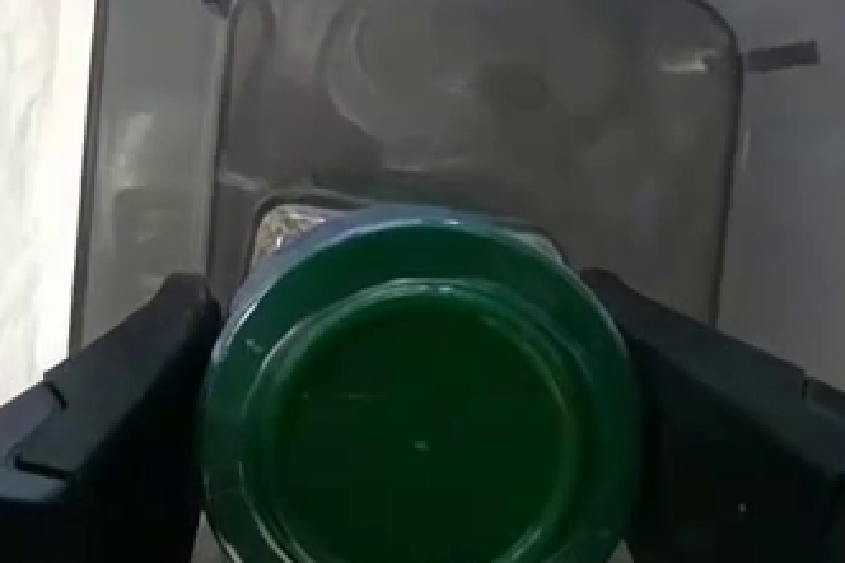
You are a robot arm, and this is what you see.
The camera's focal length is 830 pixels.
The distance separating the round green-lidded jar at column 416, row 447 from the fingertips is 3.3 cm.
